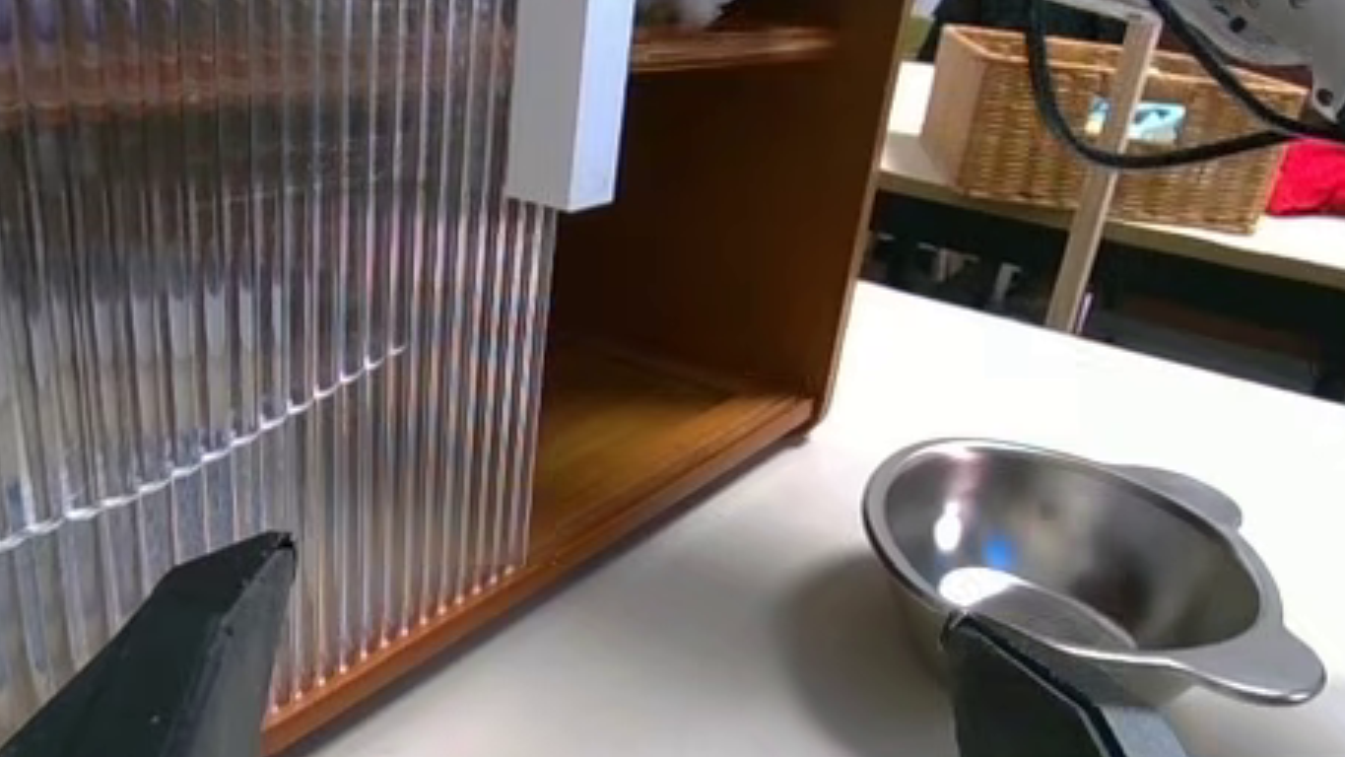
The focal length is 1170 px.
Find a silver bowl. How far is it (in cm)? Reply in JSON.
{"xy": [1124, 569], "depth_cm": 38.8}
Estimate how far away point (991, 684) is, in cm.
10.2
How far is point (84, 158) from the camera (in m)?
0.195
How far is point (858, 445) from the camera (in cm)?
52.9
